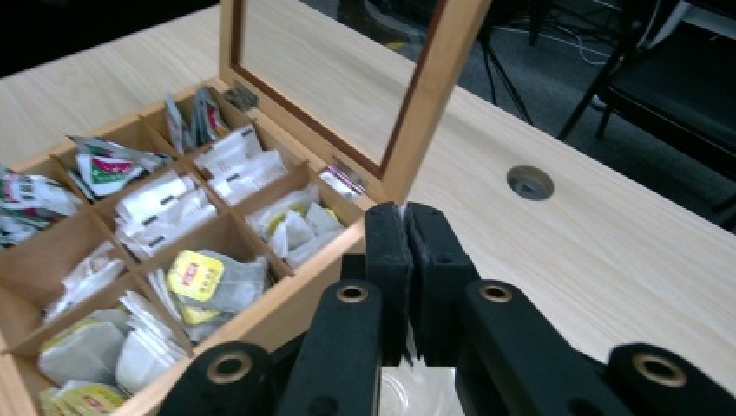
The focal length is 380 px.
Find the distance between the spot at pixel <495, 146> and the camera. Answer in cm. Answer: Approx. 42.7 centimeters.
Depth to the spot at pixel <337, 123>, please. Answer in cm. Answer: Approx. 29.0 centimeters.
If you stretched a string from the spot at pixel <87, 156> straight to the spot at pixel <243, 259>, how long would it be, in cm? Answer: Approx. 14.8 centimeters.
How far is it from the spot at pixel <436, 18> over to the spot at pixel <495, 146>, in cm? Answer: Approx. 25.3 centimeters.
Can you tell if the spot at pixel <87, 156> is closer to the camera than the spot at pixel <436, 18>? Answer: No.
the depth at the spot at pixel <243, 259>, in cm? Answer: Approx. 29.2 centimeters.
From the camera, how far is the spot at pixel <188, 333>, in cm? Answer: Approx. 23.3 centimeters.
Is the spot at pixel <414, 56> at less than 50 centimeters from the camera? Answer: Yes.
